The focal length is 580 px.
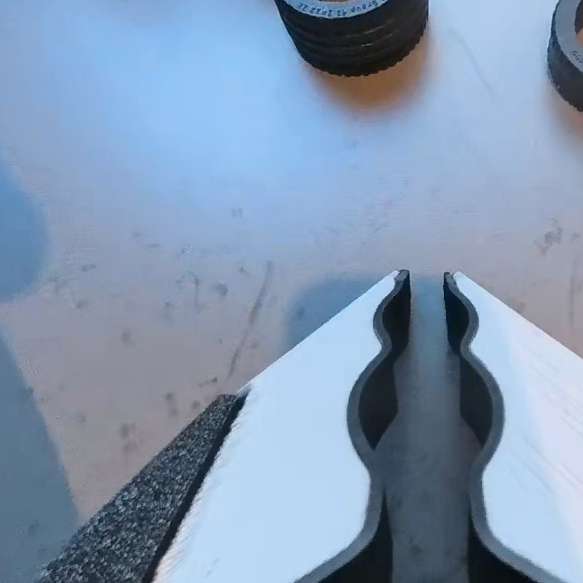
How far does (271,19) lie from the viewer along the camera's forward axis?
197mm

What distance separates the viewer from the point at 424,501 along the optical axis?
0.444 ft

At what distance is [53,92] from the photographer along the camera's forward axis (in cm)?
21.2

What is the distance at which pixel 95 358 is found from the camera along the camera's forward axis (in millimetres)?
177

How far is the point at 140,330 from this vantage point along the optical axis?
0.576ft

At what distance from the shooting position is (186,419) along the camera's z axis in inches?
6.41
